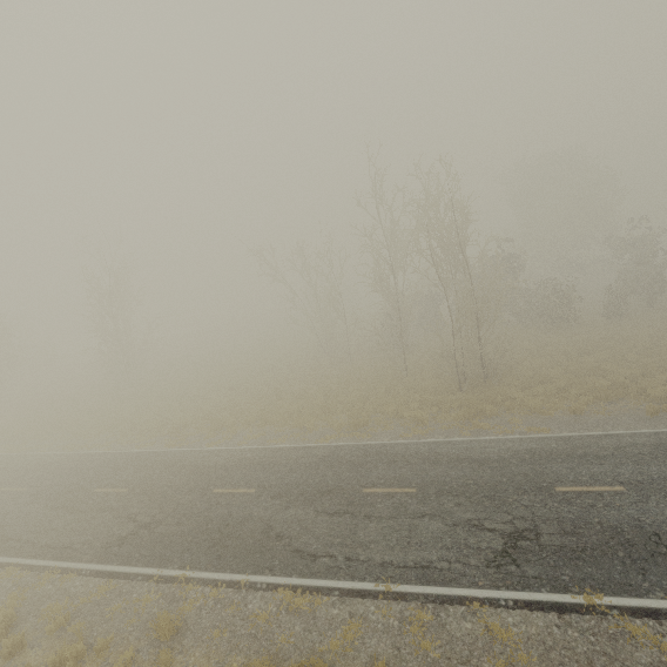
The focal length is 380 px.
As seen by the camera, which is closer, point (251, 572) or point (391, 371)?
point (251, 572)

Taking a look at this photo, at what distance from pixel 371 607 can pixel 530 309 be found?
2906 centimetres

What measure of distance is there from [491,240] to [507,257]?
2.24m

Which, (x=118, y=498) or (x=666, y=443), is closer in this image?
(x=666, y=443)

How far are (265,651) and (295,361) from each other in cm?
2590

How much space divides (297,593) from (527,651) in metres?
5.11

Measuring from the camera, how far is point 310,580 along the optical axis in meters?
9.87

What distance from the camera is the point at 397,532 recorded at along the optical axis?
10925 millimetres

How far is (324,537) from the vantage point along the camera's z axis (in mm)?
11219

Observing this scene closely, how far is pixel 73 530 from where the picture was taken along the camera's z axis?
44.6ft

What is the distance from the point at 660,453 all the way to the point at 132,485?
1954 cm

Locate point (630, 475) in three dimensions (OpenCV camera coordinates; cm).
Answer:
(890, 424, 1170)

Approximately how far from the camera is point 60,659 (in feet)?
28.9

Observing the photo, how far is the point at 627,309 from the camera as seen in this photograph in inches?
1269

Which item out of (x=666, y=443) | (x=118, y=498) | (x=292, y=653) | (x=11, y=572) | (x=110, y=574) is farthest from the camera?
(x=118, y=498)

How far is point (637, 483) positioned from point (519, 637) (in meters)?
6.34

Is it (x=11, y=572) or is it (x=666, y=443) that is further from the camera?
(x=666, y=443)

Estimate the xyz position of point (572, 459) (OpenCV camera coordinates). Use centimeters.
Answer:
(797, 420, 1292)

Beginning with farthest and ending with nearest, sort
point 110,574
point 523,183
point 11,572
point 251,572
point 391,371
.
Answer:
point 523,183 → point 391,371 → point 11,572 → point 110,574 → point 251,572

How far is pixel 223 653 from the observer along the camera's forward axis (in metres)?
8.52

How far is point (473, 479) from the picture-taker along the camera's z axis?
12.7 metres
